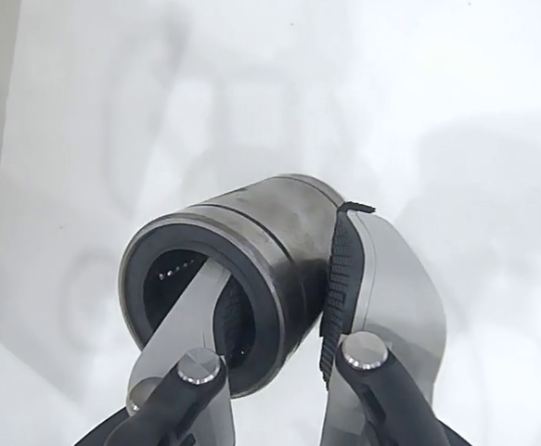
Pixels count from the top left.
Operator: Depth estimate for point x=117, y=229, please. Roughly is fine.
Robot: Approx. 216 mm
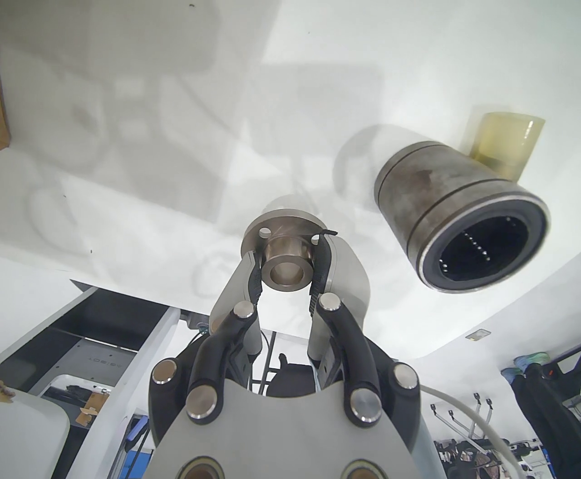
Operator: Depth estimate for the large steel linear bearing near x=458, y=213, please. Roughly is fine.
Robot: Approx. 76 mm
